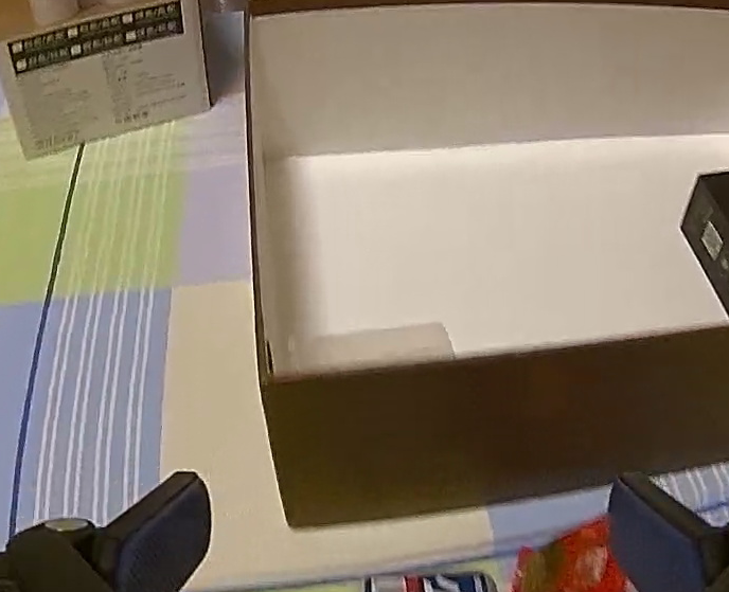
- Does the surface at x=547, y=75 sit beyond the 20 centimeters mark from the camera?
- Yes.
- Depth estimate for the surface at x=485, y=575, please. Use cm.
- 30.0 centimeters.
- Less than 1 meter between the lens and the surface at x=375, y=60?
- Yes.
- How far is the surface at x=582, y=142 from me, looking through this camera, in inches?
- 19.9 inches.
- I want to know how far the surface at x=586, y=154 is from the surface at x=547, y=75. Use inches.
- 2.5 inches.
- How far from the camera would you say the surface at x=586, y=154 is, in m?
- 0.497 meters.
